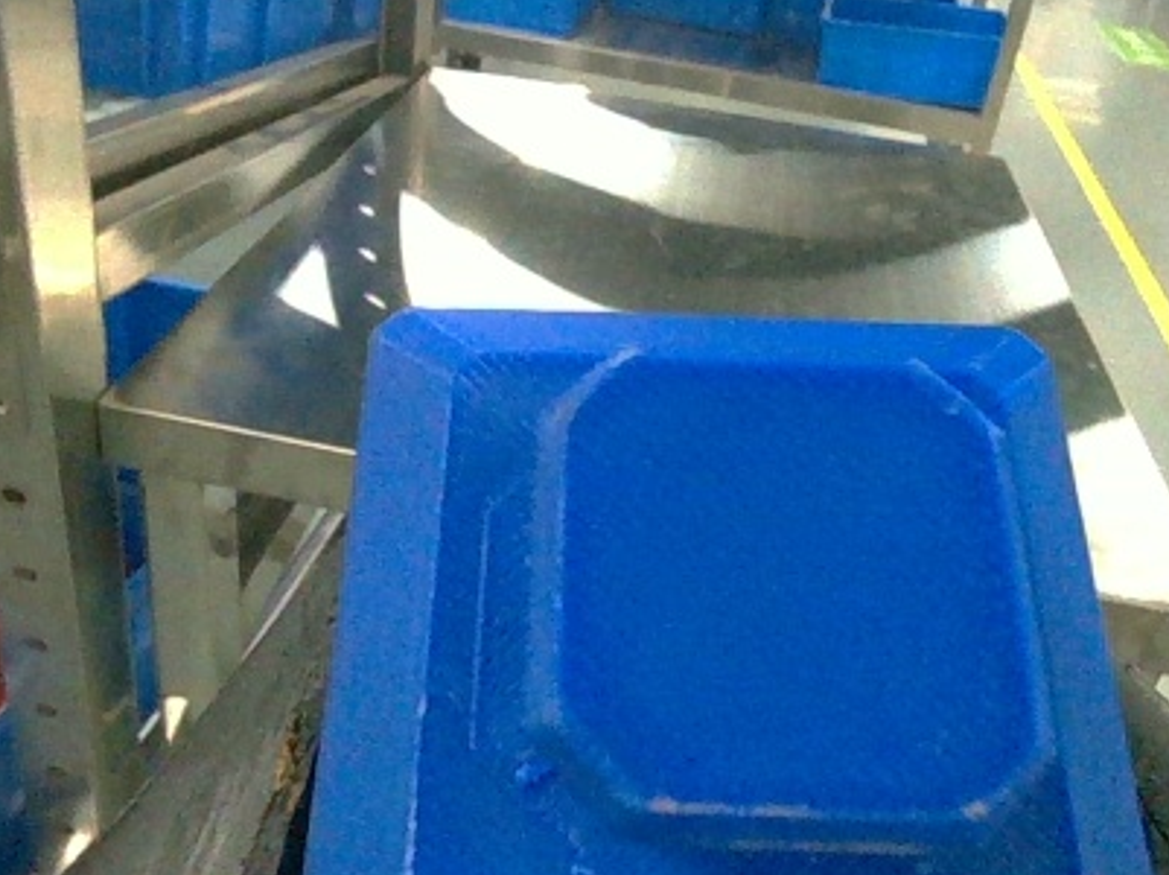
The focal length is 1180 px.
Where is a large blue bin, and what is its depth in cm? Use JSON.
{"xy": [721, 683], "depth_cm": 6.3}
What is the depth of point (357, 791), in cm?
6.3
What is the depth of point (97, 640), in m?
0.630
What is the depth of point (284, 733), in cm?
7.0
